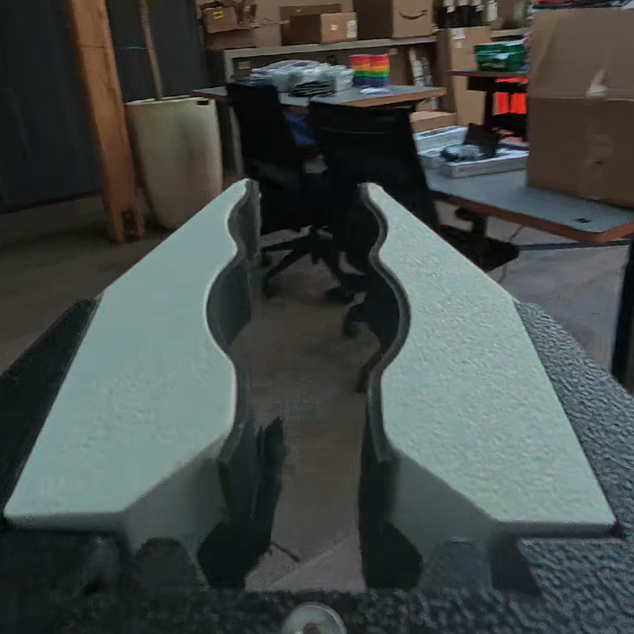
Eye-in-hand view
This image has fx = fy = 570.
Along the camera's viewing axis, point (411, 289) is 0.3 ft out.
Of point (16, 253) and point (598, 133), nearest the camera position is point (598, 133).
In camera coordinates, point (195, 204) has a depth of 11.7 ft.
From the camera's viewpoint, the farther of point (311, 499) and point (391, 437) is point (311, 499).
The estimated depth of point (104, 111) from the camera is 10.3 ft.
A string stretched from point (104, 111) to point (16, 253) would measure 3.5 ft.
